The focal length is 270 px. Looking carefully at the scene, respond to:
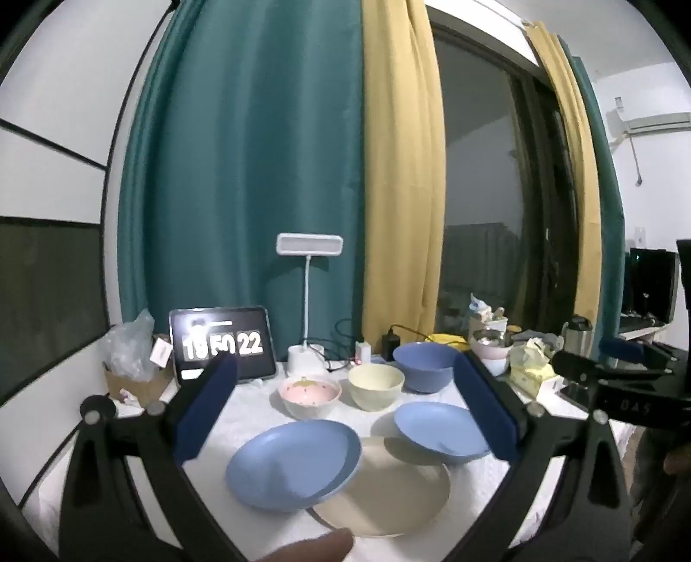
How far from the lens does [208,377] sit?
0.279ft

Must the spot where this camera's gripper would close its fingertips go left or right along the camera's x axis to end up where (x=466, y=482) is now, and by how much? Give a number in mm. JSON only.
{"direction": "right", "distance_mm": 175}

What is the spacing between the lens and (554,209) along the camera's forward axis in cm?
96.6

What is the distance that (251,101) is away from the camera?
56.2 cm

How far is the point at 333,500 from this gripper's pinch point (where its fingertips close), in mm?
281

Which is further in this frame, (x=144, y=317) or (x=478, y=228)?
(x=478, y=228)

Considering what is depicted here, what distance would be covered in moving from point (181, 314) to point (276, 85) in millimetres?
630

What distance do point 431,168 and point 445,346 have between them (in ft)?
1.528

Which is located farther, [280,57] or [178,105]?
[280,57]

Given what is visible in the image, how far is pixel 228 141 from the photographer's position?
56.9 cm

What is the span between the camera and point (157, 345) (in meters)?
0.417

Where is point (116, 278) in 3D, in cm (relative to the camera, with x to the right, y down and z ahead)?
(-54.6, -0.1, 46.4)

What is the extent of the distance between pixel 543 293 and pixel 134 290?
5.235 feet

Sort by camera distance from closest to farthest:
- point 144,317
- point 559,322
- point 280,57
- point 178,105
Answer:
point 144,317, point 178,105, point 280,57, point 559,322

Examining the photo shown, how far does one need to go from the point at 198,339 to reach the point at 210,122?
1.764ft

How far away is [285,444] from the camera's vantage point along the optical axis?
35.8 centimetres

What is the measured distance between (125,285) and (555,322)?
5.597 ft

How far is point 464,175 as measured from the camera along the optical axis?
3.816 feet

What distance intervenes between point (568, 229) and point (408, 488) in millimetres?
1328

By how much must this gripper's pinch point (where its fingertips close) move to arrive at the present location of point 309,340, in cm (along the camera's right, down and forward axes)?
(-8.7, 12.5, 54.2)

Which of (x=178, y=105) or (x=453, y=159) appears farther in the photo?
(x=453, y=159)

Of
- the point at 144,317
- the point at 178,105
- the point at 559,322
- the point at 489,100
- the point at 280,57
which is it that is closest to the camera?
the point at 144,317

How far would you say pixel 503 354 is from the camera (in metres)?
0.530

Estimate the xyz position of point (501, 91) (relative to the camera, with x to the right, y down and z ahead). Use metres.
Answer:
(0.976, -1.158, 1.112)

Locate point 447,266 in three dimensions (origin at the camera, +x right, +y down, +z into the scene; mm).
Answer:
(484, -61, 1174)

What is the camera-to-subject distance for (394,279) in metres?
0.682

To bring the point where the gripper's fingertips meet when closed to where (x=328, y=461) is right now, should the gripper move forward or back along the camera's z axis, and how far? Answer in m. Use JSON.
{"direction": "forward", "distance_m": 0.174}
